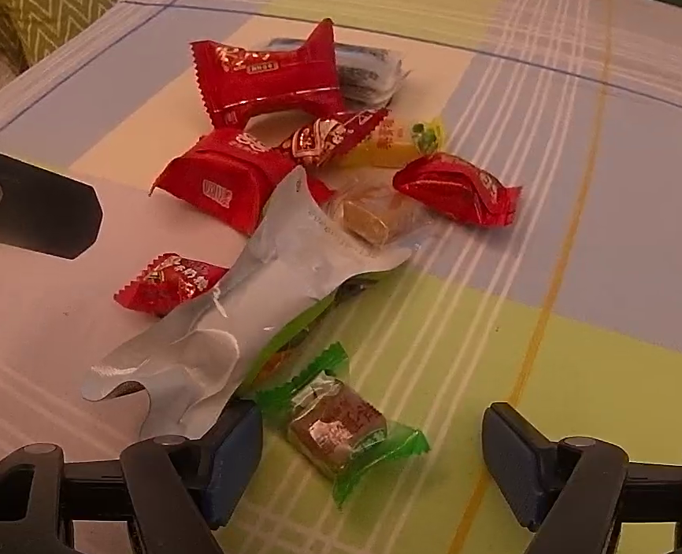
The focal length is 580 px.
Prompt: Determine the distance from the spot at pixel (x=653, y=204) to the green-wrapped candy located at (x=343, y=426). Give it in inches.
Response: From the spot at pixel (x=653, y=204) to the green-wrapped candy located at (x=343, y=426) it is 6.6 inches.

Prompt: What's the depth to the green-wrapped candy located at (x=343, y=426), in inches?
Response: The green-wrapped candy located at (x=343, y=426) sits 6.1 inches from the camera.

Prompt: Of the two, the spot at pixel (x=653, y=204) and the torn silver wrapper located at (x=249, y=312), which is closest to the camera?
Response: Looking at the spot at pixel (x=653, y=204) and the torn silver wrapper located at (x=249, y=312), the camera sits closer to the torn silver wrapper located at (x=249, y=312).

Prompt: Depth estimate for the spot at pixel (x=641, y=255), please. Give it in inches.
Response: Measured from the camera, the spot at pixel (x=641, y=255) is 8.3 inches away.

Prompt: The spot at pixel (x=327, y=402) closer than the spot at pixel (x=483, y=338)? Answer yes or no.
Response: yes

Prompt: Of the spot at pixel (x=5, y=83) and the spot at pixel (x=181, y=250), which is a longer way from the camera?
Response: Seen from the camera, of the spot at pixel (x=5, y=83) and the spot at pixel (x=181, y=250) the further one is the spot at pixel (x=5, y=83).

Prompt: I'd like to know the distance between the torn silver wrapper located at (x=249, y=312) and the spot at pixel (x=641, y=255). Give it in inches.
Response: The straight-line distance between the torn silver wrapper located at (x=249, y=312) and the spot at pixel (x=641, y=255) is 6.0 inches.

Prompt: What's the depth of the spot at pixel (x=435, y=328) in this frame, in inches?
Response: Seen from the camera, the spot at pixel (x=435, y=328) lies at a depth of 7.6 inches.

